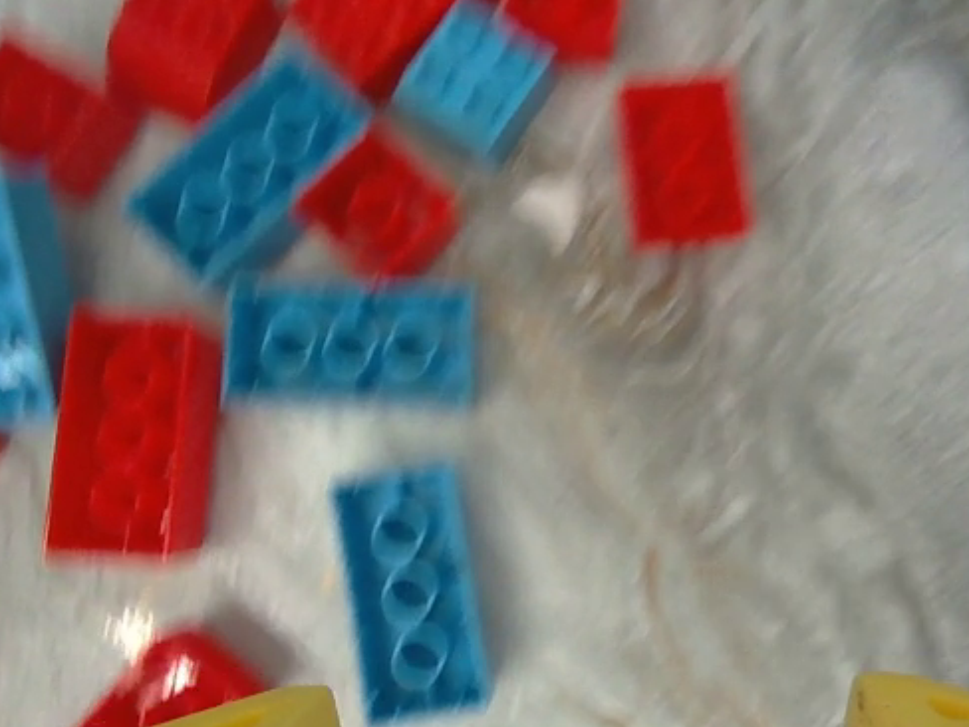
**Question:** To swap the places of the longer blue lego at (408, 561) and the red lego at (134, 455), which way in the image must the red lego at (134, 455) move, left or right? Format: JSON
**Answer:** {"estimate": "right"}

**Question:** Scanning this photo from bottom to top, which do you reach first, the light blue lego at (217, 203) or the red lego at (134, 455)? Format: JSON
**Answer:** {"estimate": "the red lego"}

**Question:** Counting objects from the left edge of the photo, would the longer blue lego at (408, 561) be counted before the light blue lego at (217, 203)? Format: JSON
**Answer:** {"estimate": "no"}

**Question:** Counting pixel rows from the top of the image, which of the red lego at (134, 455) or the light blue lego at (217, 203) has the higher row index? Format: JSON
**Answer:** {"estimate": "the red lego"}

